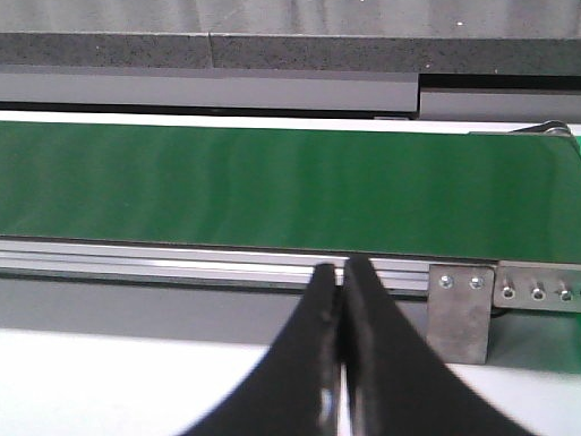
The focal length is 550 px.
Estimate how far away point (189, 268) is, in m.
0.310
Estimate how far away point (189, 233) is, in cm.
31.5
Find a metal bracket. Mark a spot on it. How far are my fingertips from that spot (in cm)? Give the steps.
Where the fingertips would meet: at (348, 302), depth ≈ 11.7 cm
Metal bracket: at (460, 289), depth ≈ 28.8 cm
Forward = object depth − fingertip depth = 28.8 − 11.7 = 17.1 cm
Right of the fingertips ≈ 5.9 cm
Down from the fingertips ≈ 3.9 cm
Distance = √(forward² + right² + down²) = √(17.1² + 5.9² + 3.9²) = 18.5 cm
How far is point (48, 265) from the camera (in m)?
0.318
